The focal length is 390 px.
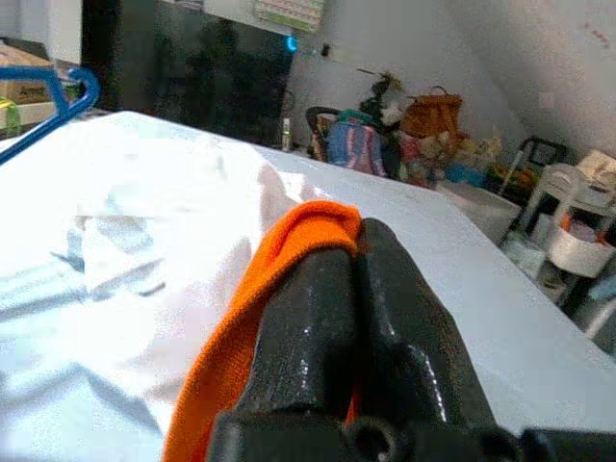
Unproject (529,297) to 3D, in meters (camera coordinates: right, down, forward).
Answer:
(0.290, 0.094, 0.505)

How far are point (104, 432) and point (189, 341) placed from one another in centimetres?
6.3

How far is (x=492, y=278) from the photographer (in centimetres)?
53.0

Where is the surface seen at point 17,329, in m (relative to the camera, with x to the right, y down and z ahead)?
(-0.189, 0.067, 0.251)

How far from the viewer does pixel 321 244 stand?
74 mm

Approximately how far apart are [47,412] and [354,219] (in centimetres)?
21.3

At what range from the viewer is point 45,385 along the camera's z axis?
8.62 inches

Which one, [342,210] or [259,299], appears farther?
[342,210]

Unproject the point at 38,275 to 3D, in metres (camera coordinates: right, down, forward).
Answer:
(-0.212, 0.039, 0.303)

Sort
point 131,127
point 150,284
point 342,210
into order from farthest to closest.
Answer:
point 131,127 > point 150,284 > point 342,210

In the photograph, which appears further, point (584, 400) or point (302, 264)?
point (584, 400)

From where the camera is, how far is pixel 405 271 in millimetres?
71

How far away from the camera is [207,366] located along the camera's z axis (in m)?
0.073

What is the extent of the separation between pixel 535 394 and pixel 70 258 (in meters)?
0.410

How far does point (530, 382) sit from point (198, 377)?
1.166 ft

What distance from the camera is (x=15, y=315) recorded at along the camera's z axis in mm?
262

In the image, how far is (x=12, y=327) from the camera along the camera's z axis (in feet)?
0.822

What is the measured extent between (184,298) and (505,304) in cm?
40.3

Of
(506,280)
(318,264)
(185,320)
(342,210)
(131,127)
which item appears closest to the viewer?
(318,264)

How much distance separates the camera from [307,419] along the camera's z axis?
5.4 centimetres

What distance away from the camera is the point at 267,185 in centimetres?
25.3

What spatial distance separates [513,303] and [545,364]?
0.113 meters

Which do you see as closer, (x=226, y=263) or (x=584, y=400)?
(x=226, y=263)
